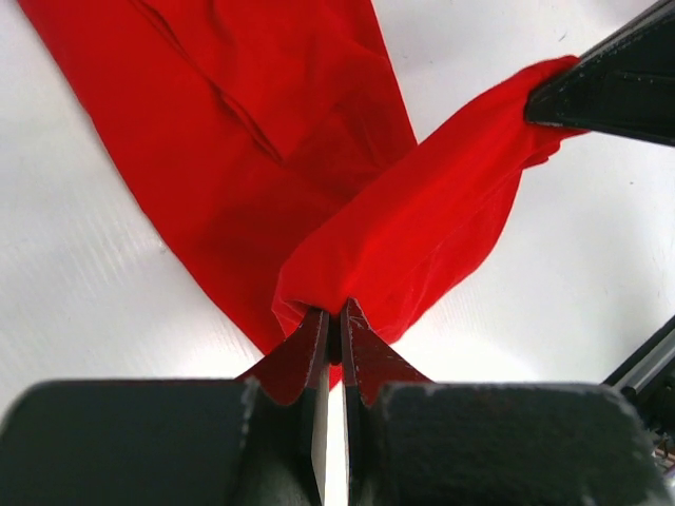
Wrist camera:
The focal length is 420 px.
The distance from the camera to the spot at pixel x=300, y=299 is 0.143 meters.
The spot at pixel x=622, y=196 appears at a camera distance of 0.425 meters.
Straight-line distance, the spot at pixel x=622, y=196 to the spot at pixel x=209, y=260: 0.427 meters.
The camera depth at the spot at pixel x=153, y=345 is 0.233 meters.
The spot at pixel x=581, y=185 lies at roughly 0.393 meters from the camera.
